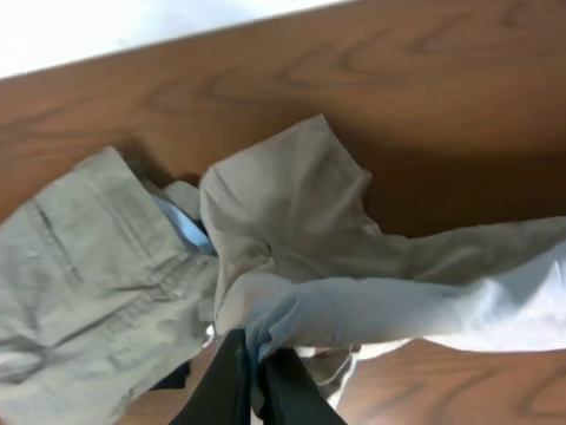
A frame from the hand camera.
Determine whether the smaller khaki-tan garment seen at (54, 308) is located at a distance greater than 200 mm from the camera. yes
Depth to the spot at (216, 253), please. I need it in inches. about 16.2 in
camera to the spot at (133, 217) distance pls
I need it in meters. about 0.401 m
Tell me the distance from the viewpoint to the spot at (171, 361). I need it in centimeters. about 39.1 cm
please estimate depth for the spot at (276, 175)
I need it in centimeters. about 49.2 cm
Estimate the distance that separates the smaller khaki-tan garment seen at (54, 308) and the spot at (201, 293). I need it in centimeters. about 14.3 cm
